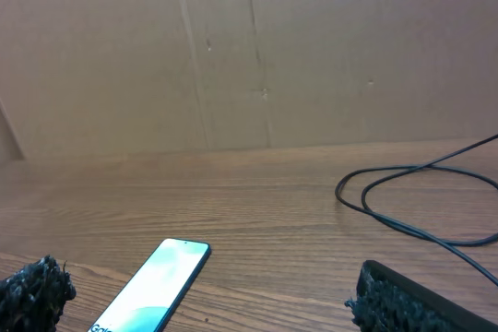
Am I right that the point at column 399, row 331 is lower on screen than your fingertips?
Yes.
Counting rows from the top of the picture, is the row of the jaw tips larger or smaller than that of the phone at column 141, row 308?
The row number is smaller for the jaw tips.
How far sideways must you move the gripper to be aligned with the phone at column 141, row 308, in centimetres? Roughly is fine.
Something like 8 cm to the left.
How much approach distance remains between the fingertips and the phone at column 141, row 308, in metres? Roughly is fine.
0.15 m more.
